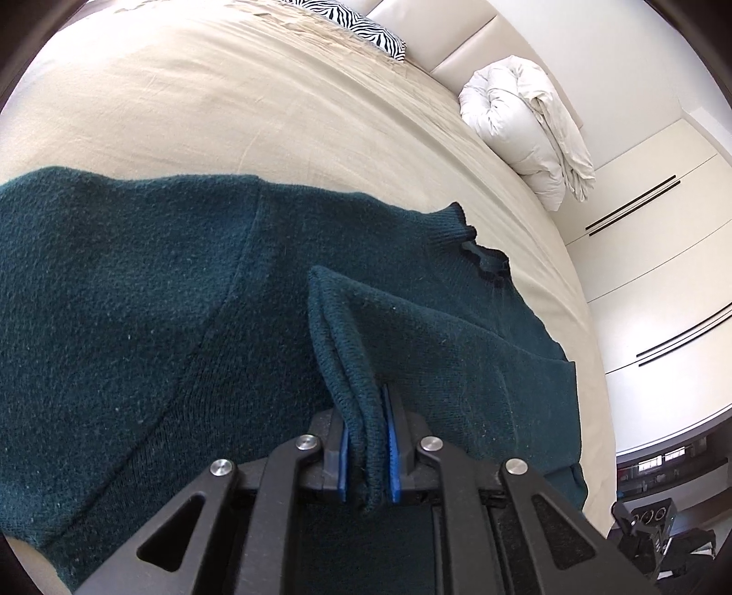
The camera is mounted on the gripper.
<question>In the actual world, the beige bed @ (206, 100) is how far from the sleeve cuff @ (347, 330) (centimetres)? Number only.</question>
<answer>18.2</answer>
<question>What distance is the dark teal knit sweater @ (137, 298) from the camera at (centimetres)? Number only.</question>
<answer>7.7</answer>
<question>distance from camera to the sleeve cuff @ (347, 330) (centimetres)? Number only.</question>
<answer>11.4</answer>
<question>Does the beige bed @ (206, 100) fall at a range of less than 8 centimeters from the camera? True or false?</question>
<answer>false</answer>
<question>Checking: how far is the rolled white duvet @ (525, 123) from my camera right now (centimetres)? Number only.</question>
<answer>72.4</answer>
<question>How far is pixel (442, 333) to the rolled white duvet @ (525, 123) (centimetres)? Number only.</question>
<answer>106.1</answer>
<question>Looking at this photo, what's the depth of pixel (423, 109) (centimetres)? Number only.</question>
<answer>49.7</answer>
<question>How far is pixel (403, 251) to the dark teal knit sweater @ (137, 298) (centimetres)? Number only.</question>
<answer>14.8</answer>
